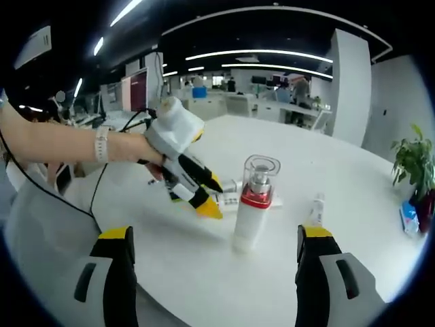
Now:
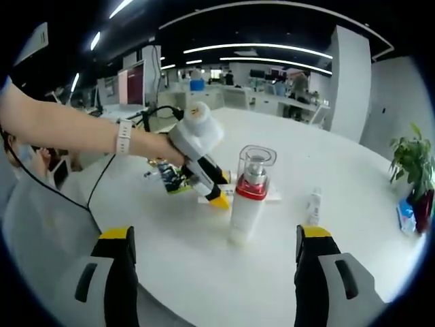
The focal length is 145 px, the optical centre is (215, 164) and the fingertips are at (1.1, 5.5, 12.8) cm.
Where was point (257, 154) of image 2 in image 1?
[262, 164]
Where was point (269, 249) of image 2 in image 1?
[272, 255]
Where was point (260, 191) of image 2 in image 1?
[265, 200]
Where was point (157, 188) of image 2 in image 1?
[160, 195]
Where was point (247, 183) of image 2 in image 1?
[252, 192]
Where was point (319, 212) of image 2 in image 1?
[322, 218]
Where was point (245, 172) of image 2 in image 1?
[249, 181]
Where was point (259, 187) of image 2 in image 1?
[263, 196]
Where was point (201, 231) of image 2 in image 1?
[204, 239]
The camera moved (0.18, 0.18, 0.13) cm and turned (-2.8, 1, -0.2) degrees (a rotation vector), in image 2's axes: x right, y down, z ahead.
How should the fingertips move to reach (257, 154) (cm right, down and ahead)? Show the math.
In image 1: (262, 164)
Lens distortion: small
With the camera's turn undone = (262, 164) rotated by (2.8, -1, 0.2) degrees = (259, 157)
Disparity in y = 157 - 154 = 3 px, too small to triangulate
Depth by eye ~ 15.3 cm
Right of the camera ~ 4.7 cm
Down from the camera ~ -1.1 cm
Offset = (right, down, depth) - fingertips = (4.7, -1.1, 15.3) - (1.1, 5.5, 12.8) = (3.6, -6.6, 2.5) cm
Is that point where the fingertips would close? no
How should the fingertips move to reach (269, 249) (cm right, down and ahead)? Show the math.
In image 1: (272, 255)
Lens distortion: too large to triangulate
Depth by eye ~ 20.8 cm
Right of the camera ~ 9.5 cm
Down from the camera ~ 14.9 cm
Offset = (right, down, depth) - fingertips = (9.5, 14.9, 20.8) - (1.1, 5.5, 12.8) = (8.4, 9.4, 8.0) cm
Is that point where the fingertips would close? no
